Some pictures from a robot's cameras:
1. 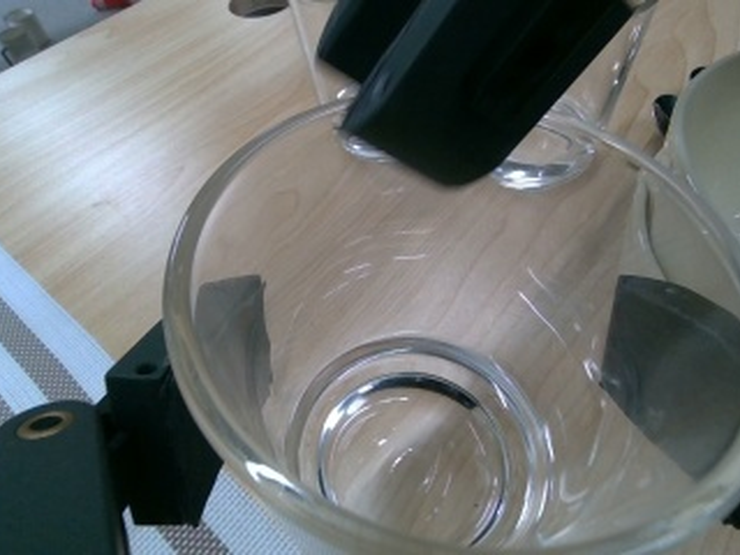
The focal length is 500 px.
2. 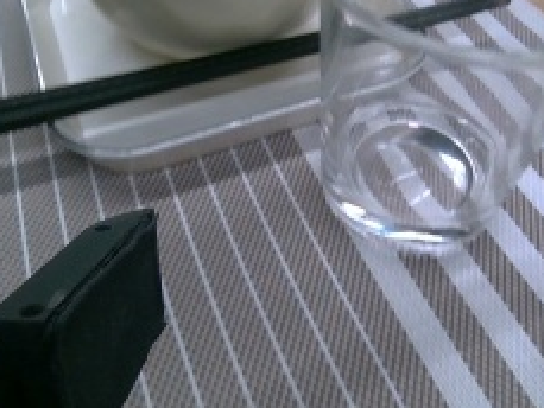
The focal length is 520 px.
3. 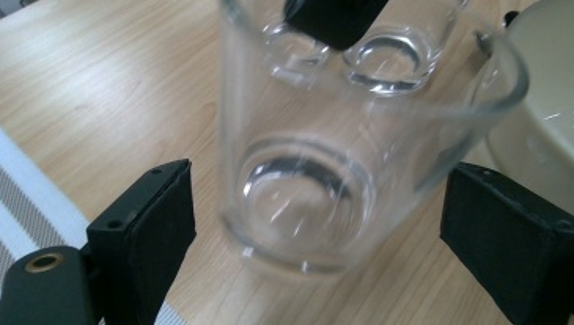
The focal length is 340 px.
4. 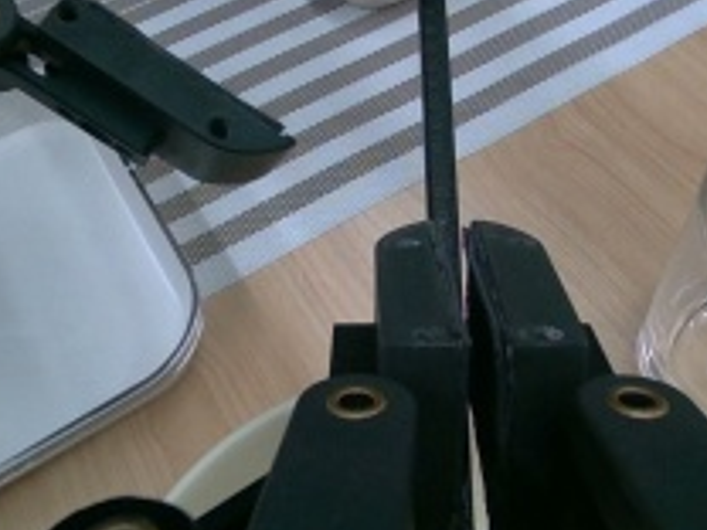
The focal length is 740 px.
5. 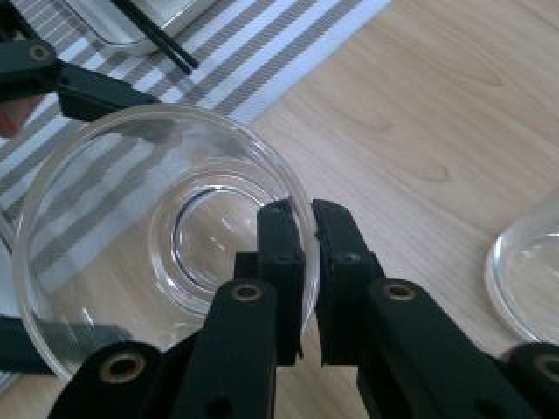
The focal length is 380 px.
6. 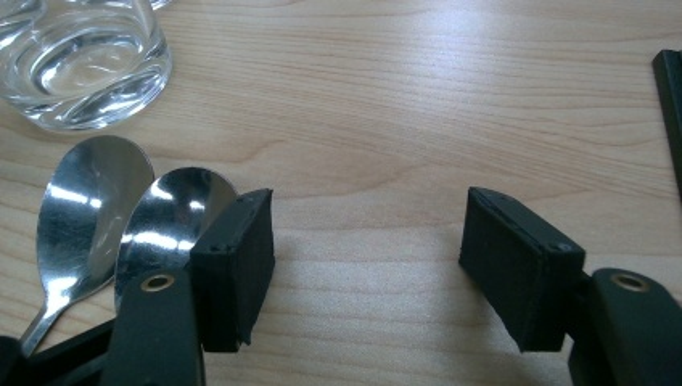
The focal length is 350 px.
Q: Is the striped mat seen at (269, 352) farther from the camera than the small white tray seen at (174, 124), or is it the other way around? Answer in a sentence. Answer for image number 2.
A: Between the striped mat seen at (269, 352) and the small white tray seen at (174, 124), the greater distance from the camera belongs to the small white tray.
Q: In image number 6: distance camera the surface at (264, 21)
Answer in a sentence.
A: The surface at (264, 21) has a depth from the camera of 17.2 centimeters.
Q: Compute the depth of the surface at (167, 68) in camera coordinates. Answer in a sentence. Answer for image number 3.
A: The surface at (167, 68) appears at a camera distance of 25.6 centimeters.
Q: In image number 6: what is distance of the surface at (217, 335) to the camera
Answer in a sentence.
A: The depth of the surface at (217, 335) is 6.7 centimeters.
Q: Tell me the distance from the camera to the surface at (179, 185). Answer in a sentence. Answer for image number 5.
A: The surface at (179, 185) lies at roughly 16.6 centimeters from the camera.
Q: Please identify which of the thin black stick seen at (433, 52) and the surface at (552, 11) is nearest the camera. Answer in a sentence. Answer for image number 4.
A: Of the thin black stick seen at (433, 52) and the surface at (552, 11), the lower depth value goes to the thin black stick seen at (433, 52).
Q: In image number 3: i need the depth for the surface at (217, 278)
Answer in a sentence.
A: The distance between the lens and the surface at (217, 278) is 16.3 centimeters.
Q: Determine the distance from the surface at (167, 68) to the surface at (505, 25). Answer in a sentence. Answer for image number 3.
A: The real-world distance between the surface at (167, 68) and the surface at (505, 25) is approximately 24.2 centimeters.
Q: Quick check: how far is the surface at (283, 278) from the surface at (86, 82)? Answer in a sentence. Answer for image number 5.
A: The distance separating the surface at (283, 278) and the surface at (86, 82) is roughly 10.0 centimeters.
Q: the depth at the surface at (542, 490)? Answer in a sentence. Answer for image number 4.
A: The distance from the camera to the surface at (542, 490) is 7.9 centimeters.
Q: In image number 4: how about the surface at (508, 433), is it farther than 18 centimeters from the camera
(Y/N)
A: N
